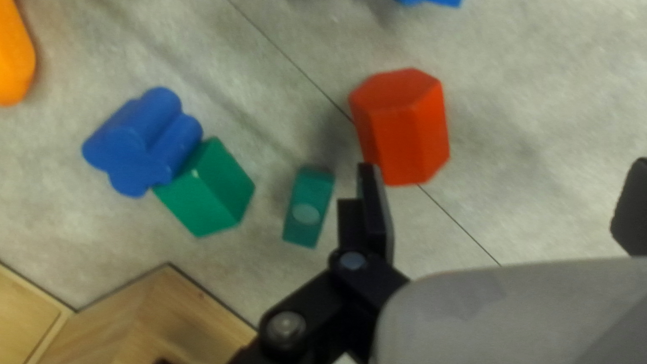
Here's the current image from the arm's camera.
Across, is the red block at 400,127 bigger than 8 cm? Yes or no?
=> no
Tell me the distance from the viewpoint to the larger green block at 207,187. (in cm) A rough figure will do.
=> 22
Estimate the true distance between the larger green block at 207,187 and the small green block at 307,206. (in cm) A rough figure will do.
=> 5
